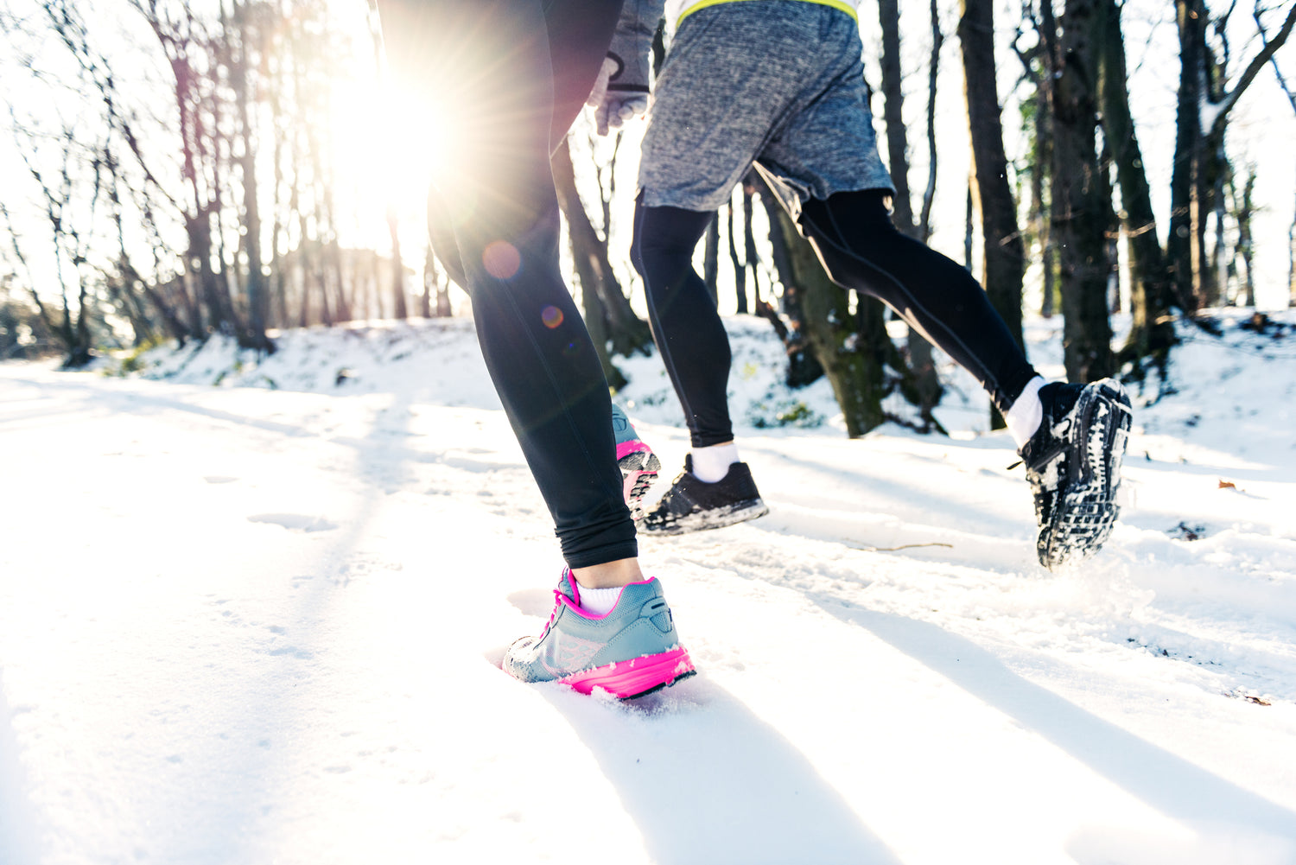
Query: Tell me the distance from the viewpoint to the pink and gray running shoe @ [604, 645]. (in centimeters) Answer in a sentence.
Result: From where the picture was taken, the pink and gray running shoe @ [604, 645] is about 101.2 centimeters away.
Query: Is the black running shoe @ [1077, 467] further away from the camera than point [528, 65]?
Result: Yes
Query: In this picture, how far from the camera is point [466, 25] in centimeters? Answer in a sentence.
Result: From where the picture was taken, point [466, 25] is about 103.5 centimeters away.
Query: need distance the black running shoe @ [1077, 467] to the pink and gray running shoe @ [604, 645]
(in centimeters) Answer in a sentence.
Result: The estimated distance from the pink and gray running shoe @ [604, 645] to the black running shoe @ [1077, 467] is 78.8 centimeters.
Query: Where along the depth axis is point [489, 34], counting from the camera in centimeters? Answer in a sentence.
Result: Relative to the camera, point [489, 34] sits at a depth of 103.9 centimeters.
